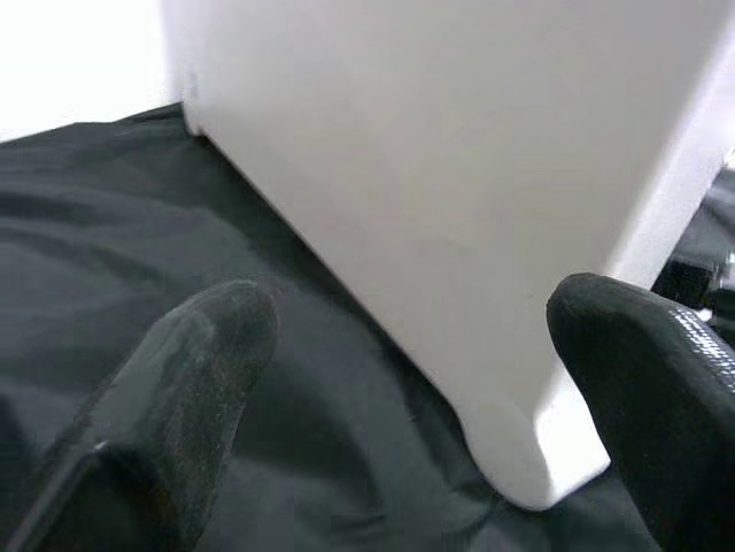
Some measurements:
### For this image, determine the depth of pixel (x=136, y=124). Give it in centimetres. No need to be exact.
53 cm

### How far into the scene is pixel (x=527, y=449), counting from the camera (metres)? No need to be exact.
0.21 m

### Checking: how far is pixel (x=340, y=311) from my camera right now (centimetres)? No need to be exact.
29 cm

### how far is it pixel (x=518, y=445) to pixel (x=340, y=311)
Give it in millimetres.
131 mm

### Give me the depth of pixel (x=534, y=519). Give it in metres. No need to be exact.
0.20 m

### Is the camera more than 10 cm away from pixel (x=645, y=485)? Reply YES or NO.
NO

